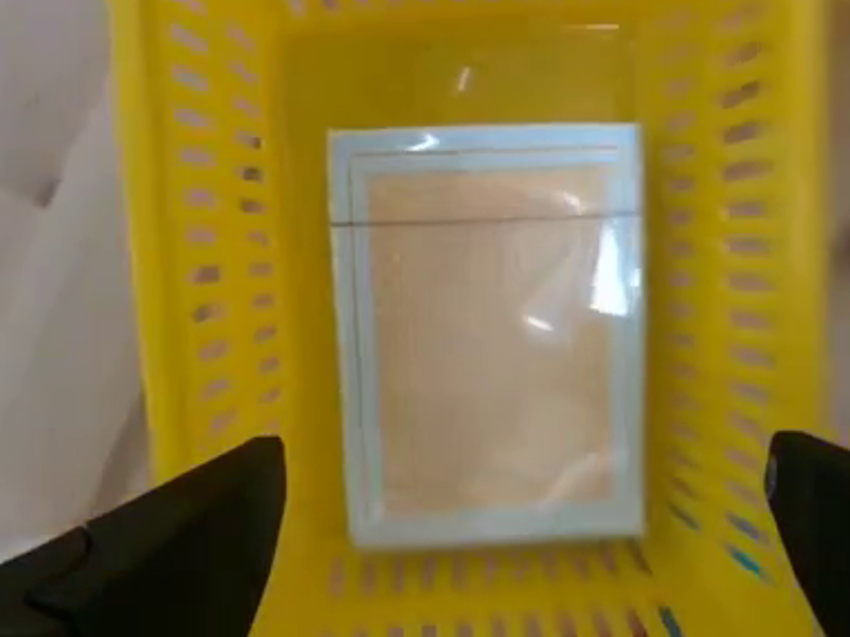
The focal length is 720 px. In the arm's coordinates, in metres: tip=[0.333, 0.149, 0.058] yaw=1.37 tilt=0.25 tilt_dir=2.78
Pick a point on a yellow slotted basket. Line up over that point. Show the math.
Yellow slotted basket: pixel (296, 34)
Going straight down, the gripper lands at: (503, 407)
Error right in the picture ≈ -0.045 m
Error up in the picture ≈ 0.081 m
Picture right, in the arm's axes = (cos(yaw), sin(yaw)) = (cos(1.37), sin(1.37)) = (0.199, 0.980)
Picture up, in the arm's axes = (-sin(yaw), cos(yaw)) = (-0.980, 0.199)
Move = error right · picture right + error up · picture up = -0.045 · (0.199, 0.980) + 0.081 · (-0.980, 0.199) = (-0.088, -0.028) m
New position = tip + move = (0.333, 0.149) + (-0.088, -0.028) = (0.245, 0.121) m
Distance to move = √((-0.088)² + (-0.028)²) = 0.092 m
Lined up before moving (within 0.02 m)? 0.092 ≥ 0.02, so no
